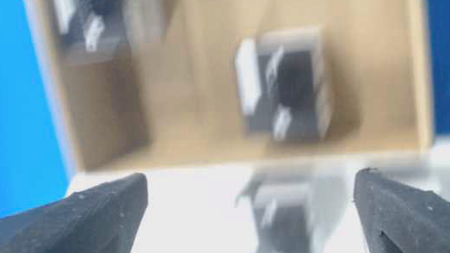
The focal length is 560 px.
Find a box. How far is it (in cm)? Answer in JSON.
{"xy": [156, 107], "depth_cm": 40.9}
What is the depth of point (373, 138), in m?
0.344
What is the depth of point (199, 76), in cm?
39.4
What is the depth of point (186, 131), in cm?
40.9
